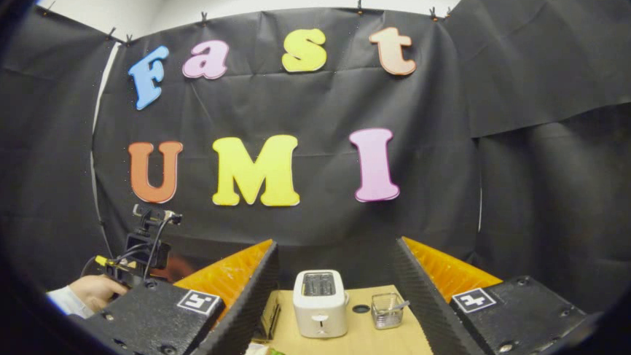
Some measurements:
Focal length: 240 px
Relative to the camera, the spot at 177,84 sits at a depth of 0.877 metres.
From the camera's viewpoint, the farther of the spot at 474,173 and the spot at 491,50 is the spot at 474,173.
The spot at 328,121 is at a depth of 0.872 metres.
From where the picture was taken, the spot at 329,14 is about 0.863 metres away.
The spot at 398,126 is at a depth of 0.845 metres.
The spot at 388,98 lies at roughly 0.865 metres from the camera.
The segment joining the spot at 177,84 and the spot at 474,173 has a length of 1.394 metres.
